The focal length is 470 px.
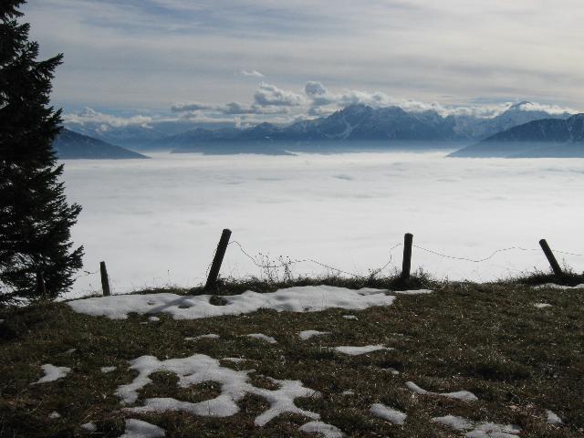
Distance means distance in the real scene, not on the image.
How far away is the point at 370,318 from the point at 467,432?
21.5ft

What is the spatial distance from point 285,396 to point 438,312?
7.83 metres

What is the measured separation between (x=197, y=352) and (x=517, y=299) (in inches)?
448

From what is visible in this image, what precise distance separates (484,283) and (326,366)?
39.6ft

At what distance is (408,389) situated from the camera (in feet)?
27.9

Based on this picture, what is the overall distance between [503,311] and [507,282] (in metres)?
5.88

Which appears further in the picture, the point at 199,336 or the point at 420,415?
the point at 199,336

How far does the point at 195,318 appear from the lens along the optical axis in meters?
13.2

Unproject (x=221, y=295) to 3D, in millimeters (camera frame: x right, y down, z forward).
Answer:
(-2406, 2592, 16062)

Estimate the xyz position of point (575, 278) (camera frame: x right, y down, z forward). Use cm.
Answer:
(1182, 249, 1970)

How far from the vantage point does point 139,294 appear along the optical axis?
616 inches

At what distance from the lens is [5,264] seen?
18.7 metres

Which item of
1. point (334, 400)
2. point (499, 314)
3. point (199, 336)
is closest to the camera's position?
point (334, 400)

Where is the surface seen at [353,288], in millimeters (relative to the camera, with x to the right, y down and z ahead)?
(2314, 2622, 17734)

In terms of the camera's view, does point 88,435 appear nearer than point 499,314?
Yes

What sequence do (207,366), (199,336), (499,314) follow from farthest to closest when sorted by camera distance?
1. (499,314)
2. (199,336)
3. (207,366)

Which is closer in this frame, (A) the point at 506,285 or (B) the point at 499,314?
(B) the point at 499,314

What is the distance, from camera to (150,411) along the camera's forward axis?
715cm

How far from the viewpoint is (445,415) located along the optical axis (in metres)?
7.54

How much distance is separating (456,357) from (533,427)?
3.18 m

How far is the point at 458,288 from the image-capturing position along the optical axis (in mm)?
17375

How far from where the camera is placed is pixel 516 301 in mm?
15867

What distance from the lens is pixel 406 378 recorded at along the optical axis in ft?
29.8
